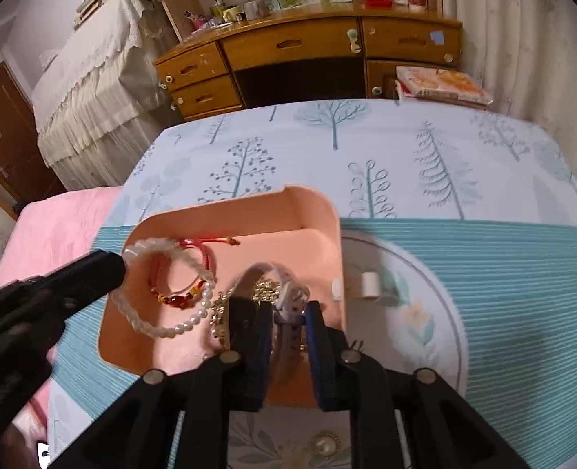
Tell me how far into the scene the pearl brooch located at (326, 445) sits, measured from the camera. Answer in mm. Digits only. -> 111
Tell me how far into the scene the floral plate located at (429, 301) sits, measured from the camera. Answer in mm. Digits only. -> 147
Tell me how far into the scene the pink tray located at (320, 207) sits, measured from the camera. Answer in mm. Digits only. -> 164
